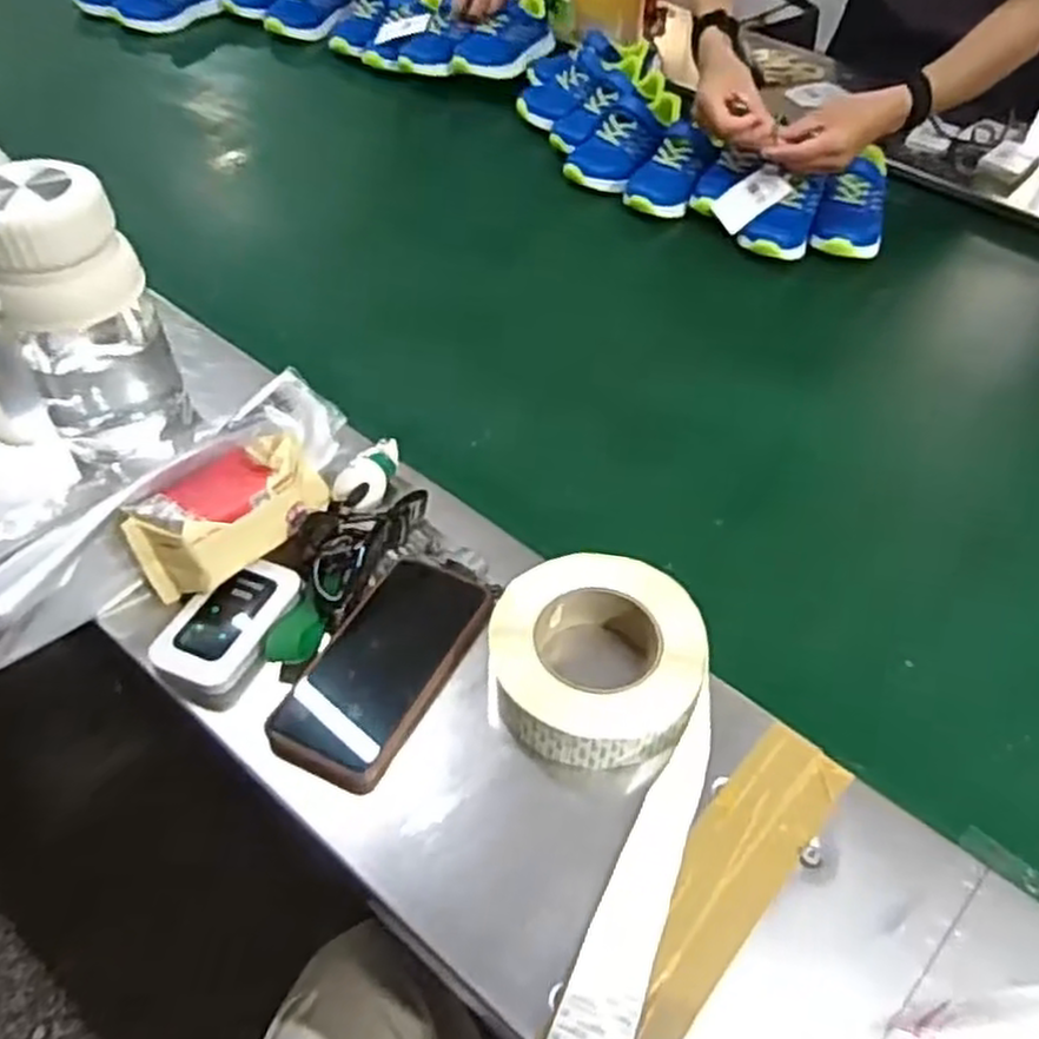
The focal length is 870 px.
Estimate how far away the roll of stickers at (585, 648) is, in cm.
56.8
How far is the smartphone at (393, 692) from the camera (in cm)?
57.3
